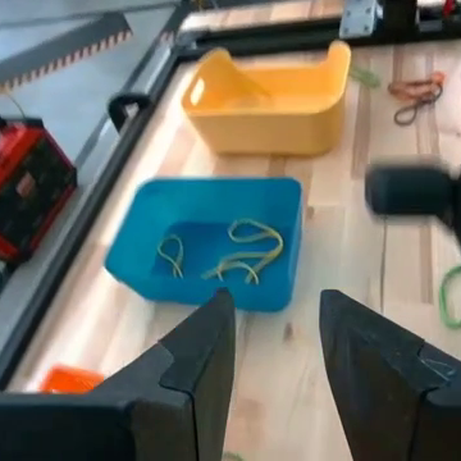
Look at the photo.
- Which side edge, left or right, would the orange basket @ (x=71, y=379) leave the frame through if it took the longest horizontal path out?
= right
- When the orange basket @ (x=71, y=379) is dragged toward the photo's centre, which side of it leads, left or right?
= right
